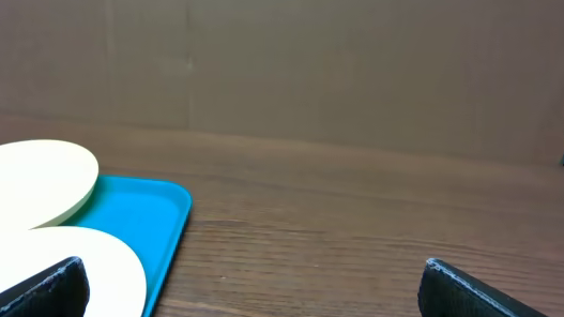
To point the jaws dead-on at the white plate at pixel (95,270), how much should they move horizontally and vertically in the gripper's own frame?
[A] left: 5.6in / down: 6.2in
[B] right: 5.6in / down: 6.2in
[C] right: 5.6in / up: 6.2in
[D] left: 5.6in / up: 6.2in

A

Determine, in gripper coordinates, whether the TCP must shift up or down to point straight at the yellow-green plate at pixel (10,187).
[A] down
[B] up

A

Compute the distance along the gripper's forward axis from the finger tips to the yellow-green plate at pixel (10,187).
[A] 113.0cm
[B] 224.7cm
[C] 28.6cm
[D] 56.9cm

C

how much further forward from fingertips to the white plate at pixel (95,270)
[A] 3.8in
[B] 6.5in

B

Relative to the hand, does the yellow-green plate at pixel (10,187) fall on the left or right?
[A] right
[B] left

B

